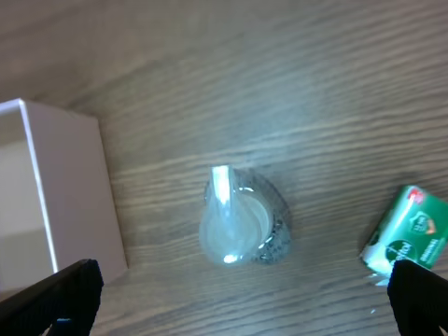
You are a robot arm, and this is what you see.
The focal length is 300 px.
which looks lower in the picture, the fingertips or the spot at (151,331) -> The spot at (151,331) is lower in the picture.
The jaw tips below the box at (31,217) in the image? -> Yes.
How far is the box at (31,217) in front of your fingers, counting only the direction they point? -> Around 24.0 cm to go.
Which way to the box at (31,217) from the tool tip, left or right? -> Left for the box at (31,217).
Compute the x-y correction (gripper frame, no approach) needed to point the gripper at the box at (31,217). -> You'd move 26.3 cm to the left and 14.2 cm down.
